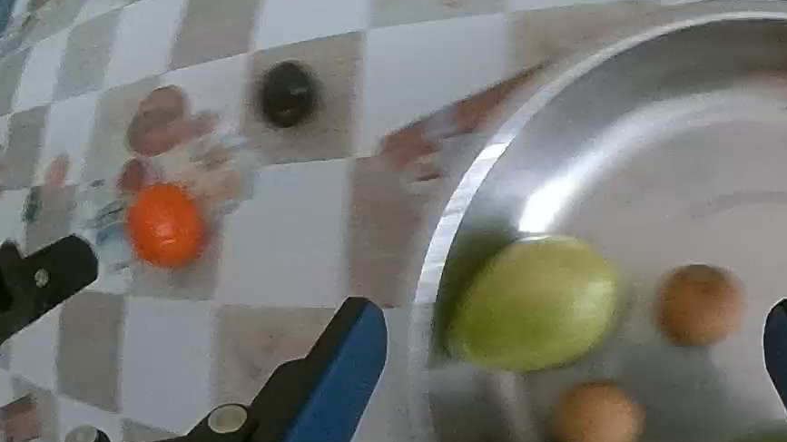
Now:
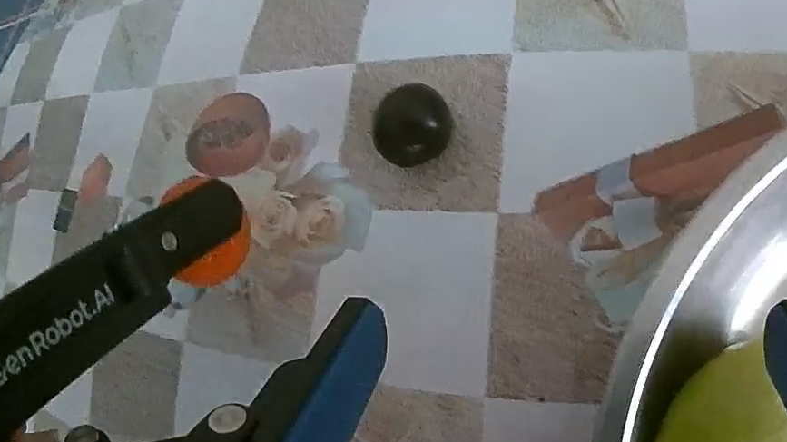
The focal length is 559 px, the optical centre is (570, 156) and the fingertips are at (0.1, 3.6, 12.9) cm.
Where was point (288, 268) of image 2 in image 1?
[202, 220]
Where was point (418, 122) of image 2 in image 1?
[289, 92]
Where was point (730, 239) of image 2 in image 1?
[513, 156]
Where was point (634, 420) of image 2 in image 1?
[432, 313]
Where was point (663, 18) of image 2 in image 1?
out of view
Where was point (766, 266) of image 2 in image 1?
[556, 180]
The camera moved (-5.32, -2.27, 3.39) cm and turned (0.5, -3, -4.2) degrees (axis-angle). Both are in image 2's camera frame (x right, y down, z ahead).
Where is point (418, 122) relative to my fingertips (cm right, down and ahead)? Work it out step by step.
In image 1: (289, 92)
Lens distortion: too large to triangulate
Depth: about 18.0 cm
Right of the camera = (x - centre x) * depth / focal length = (418 - 570) * 18.0 / 559 = -4.9 cm
Down from the camera = (y - centre y) * depth / focal length = (122 - 156) * 18.0 / 559 = -1.1 cm
From the fingertips = (right, down, depth) - fingertips = (-4.9, -1.1, 18.0) - (0.1, 3.6, 12.9) = (-5.0, -4.7, 5.1) cm
Between the fingers? no
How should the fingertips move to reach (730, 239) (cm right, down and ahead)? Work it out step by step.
In image 1: (513, 156)
Lens distortion: small
Corrected for the turn = (513, 156) rotated by (-0.5, 3, 4.2) degrees = (542, 158)
Shift in x = 542 - 730 = -188 px
Pixels from centre = 542 - 570 = -28 px
Depth = (focal length * move right - pixels from centre * move ahead) / shift = (559 * (-5.32) - (-28) * 3.39) / (-188) = (-2973.88 - (-94.92)) / (-188) = -2878.96 / (-188) = 15.3 cm
Right of the camera = (x - centre x) * depth / focal length = (730 - 570) * 15.3 / 559 = 4.4 cm
Down from the camera = (y - centre y) * depth / focal length = (239 - 156) * 15.3 / 559 = 2.3 cm
From the fingertips = (right, down, depth) - fingertips = (4.4, 2.3, 15.3) - (0.1, 3.6, 12.9) = (4.3, -1.3, 2.4) cm
Between the fingers? no
